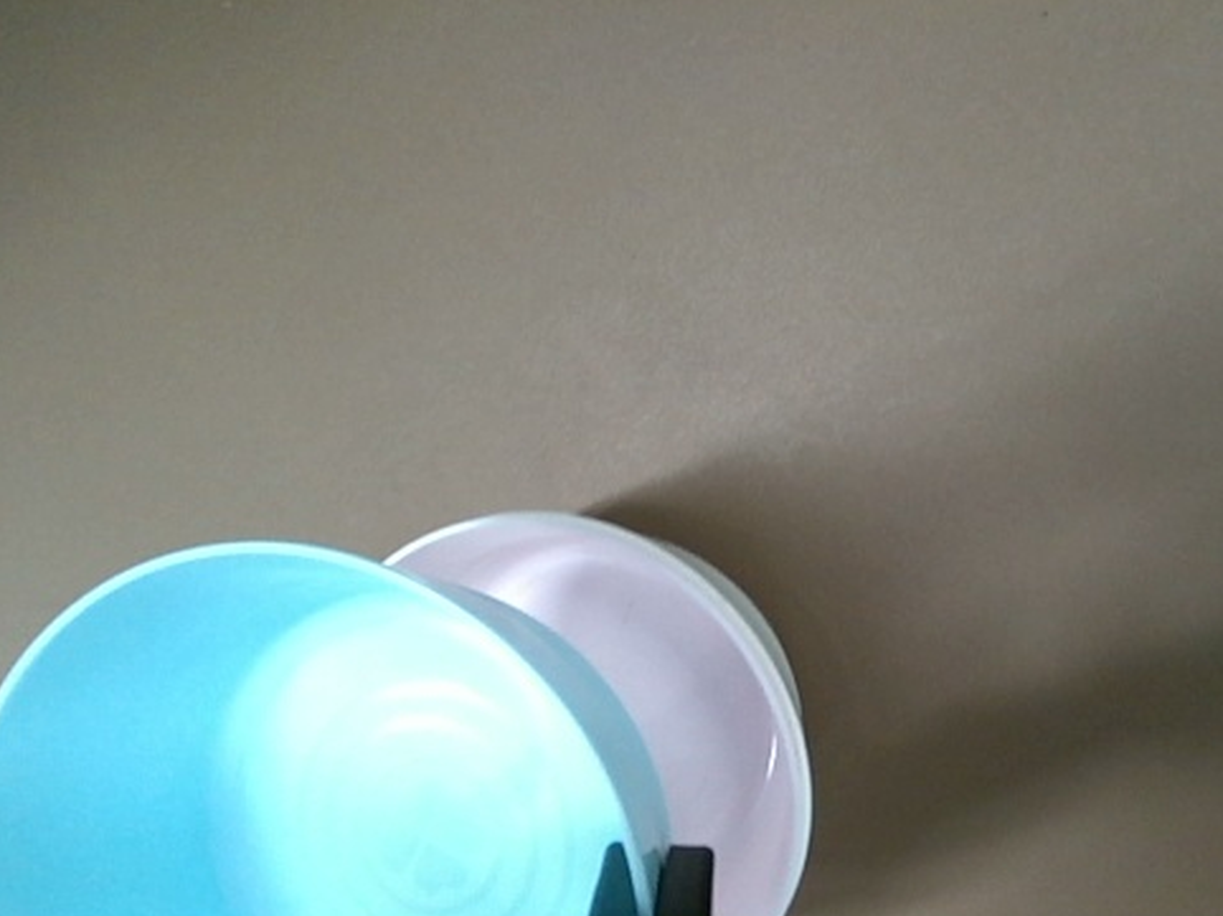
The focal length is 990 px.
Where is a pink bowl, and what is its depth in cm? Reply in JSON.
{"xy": [676, 699], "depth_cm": 24.9}
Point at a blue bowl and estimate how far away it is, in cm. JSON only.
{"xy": [295, 823], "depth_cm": 18.9}
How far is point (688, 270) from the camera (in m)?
0.24
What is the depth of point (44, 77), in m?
0.29
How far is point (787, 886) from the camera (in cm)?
24.6
